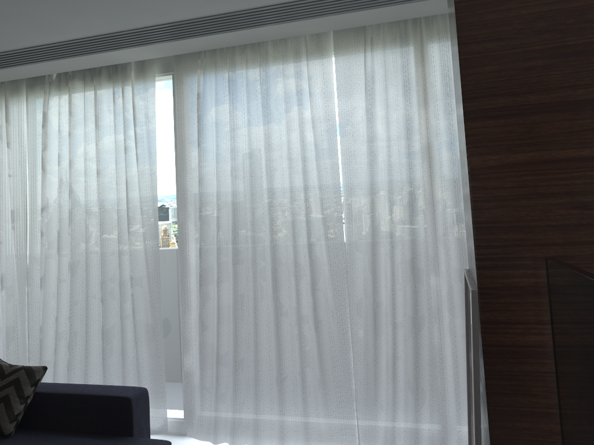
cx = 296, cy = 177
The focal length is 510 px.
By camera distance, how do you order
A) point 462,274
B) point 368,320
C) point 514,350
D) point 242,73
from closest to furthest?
1. point 514,350
2. point 462,274
3. point 368,320
4. point 242,73

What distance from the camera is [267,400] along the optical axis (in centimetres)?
319

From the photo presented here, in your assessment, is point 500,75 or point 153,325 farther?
point 153,325

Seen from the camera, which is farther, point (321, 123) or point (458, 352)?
point (321, 123)

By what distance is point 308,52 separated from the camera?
3.21m

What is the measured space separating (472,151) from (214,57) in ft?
8.00

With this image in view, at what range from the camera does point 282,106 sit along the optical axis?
3.31 metres

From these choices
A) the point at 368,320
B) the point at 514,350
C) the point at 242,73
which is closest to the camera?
the point at 514,350

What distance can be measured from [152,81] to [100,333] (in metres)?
1.82

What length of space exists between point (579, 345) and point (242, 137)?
2639mm

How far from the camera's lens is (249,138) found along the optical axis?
3.31 m

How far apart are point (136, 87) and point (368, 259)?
201 cm

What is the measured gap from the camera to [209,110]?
3420 mm

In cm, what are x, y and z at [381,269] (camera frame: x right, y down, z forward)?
(50, 55, 304)

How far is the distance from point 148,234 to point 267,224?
87cm

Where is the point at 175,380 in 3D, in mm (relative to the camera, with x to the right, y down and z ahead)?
(-836, 1402, 3525)

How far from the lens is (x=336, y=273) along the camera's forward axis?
3105 mm

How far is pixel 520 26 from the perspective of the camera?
1.32 m

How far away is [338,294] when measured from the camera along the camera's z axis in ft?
10.1

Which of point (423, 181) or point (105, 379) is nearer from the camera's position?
point (423, 181)

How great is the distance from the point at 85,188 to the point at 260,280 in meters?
1.48

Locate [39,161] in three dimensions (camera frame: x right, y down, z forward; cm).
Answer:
(-193, -11, 384)

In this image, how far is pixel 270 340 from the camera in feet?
10.6
